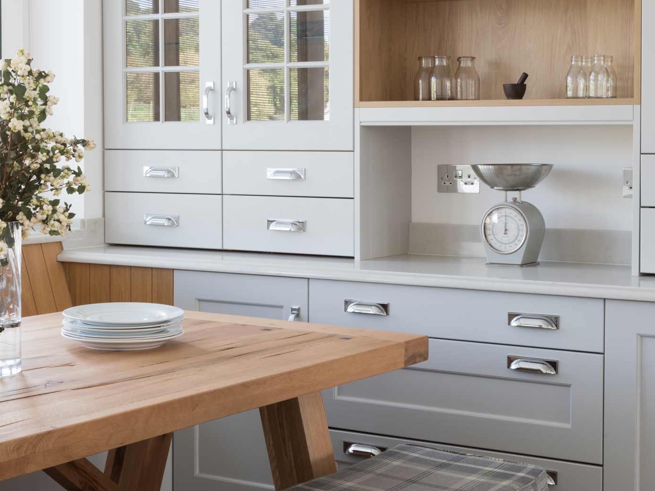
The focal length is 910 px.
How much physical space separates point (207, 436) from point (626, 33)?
190 cm

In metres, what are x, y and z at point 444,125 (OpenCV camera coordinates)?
(0.39, -0.40, 3.01)

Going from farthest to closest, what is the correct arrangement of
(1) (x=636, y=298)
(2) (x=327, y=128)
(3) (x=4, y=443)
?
(2) (x=327, y=128) → (1) (x=636, y=298) → (3) (x=4, y=443)

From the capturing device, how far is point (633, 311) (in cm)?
236

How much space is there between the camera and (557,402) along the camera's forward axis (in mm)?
2480

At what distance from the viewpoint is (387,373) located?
274cm

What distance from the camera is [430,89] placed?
3.05m

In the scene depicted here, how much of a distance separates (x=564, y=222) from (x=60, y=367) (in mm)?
1950

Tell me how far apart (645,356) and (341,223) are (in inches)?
43.2

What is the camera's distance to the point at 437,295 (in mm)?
2625

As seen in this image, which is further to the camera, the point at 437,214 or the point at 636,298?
the point at 437,214

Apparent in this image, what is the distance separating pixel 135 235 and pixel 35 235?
1.31ft

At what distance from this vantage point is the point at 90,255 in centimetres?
321

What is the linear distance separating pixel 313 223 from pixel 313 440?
4.22 feet

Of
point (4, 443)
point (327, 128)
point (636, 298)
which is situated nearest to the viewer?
point (4, 443)

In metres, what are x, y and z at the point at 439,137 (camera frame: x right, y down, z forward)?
(0.41, -0.39, 3.28)

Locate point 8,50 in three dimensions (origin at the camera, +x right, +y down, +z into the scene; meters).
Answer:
(-1.23, -0.75, 3.51)

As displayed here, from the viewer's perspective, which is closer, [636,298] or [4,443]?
[4,443]

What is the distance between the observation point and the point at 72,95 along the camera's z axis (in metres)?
3.42

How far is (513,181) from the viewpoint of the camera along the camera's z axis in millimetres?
2864

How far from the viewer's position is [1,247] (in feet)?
4.96

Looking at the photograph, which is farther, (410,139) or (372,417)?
(410,139)

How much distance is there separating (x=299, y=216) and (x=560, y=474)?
1.21 m
